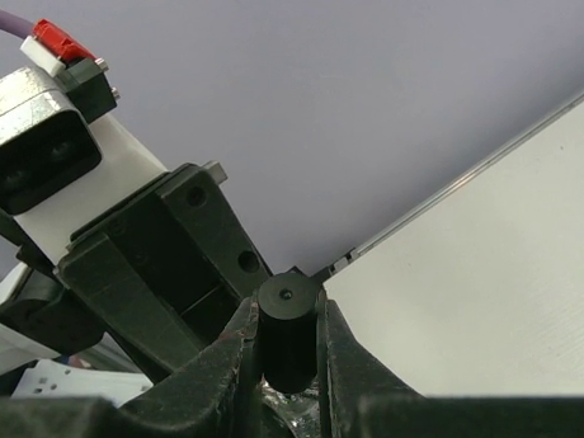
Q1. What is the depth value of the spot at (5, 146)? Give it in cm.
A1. 18.2 centimetres

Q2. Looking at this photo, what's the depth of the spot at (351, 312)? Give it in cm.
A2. 62.7 centimetres

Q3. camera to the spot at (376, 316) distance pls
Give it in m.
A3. 0.596 metres

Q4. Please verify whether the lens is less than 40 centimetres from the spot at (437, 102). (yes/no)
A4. no

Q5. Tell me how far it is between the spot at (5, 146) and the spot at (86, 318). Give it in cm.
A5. 16.5 centimetres

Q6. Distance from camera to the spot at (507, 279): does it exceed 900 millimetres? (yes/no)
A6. no

